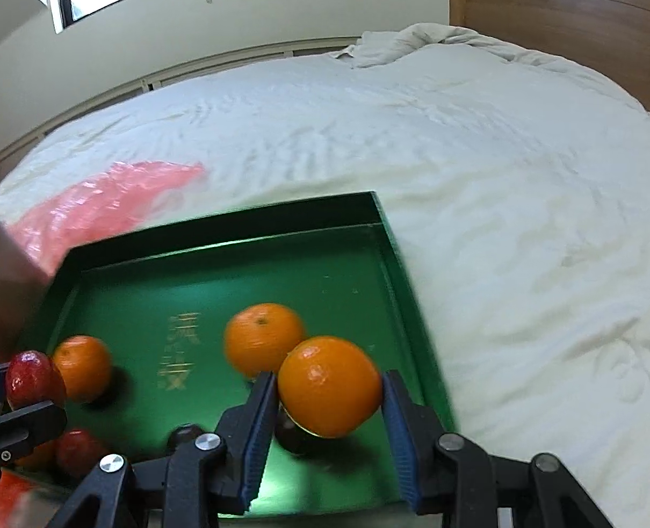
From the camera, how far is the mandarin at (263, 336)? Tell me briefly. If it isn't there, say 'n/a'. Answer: Approximately 16.5 cm.
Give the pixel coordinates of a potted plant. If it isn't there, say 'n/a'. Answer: n/a
